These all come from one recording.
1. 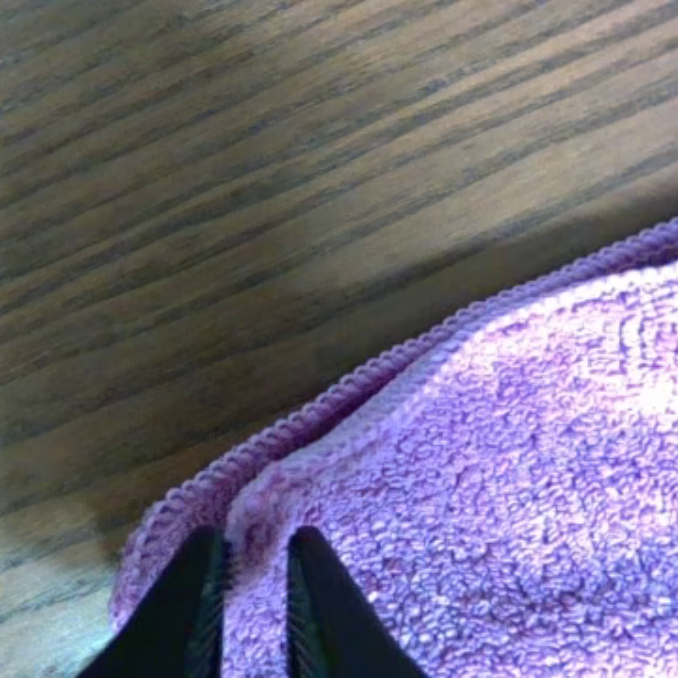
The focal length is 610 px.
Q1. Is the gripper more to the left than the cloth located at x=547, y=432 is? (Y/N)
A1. Y.

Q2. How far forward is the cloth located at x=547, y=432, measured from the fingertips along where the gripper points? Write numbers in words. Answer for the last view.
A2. Two centimetres.

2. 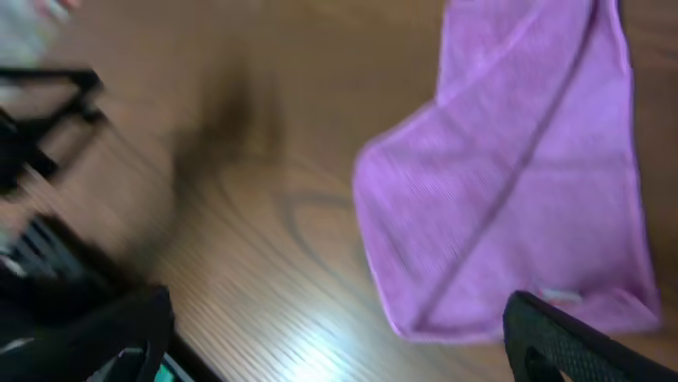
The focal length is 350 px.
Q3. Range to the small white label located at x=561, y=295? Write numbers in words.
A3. Twenty-two centimetres.

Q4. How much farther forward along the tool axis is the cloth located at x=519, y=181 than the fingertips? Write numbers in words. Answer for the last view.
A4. Seventeen centimetres.

